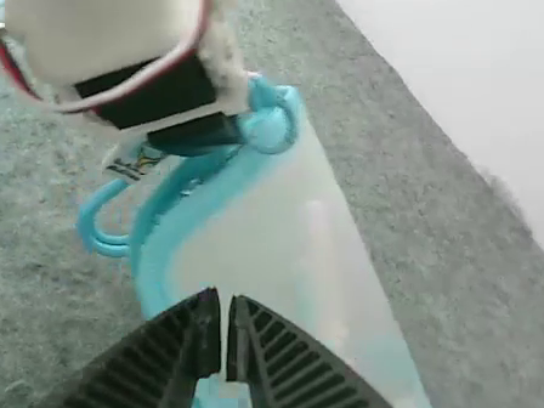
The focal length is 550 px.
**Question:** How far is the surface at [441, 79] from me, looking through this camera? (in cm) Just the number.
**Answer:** 52.7

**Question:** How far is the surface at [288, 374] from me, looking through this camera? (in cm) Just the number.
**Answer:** 10.1

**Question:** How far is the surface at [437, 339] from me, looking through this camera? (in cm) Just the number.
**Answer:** 36.6

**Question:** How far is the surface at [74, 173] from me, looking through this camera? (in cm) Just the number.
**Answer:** 33.0

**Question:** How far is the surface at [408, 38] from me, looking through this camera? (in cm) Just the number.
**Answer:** 54.5

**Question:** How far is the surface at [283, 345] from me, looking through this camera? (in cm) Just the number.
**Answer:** 11.3

